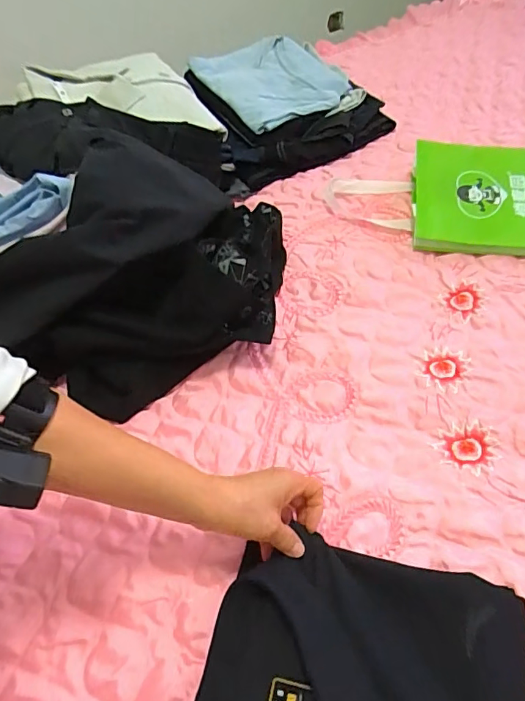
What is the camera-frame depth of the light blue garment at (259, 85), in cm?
90.4
